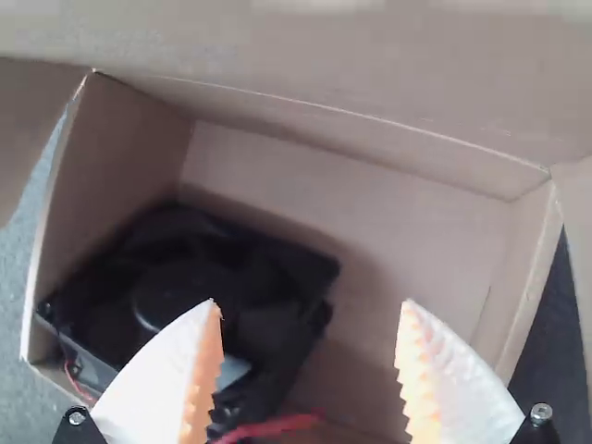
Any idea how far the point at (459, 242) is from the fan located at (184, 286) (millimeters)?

Roughly 119mm.

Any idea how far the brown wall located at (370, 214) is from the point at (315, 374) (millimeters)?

Roughly 79mm.

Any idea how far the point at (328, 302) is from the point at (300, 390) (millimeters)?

Roughly 47mm.

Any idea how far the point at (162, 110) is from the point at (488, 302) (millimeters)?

Roughly 172mm.

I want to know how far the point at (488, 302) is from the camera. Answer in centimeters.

Roughly 20.3cm.

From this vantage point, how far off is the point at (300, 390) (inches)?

Roughly 9.3in.

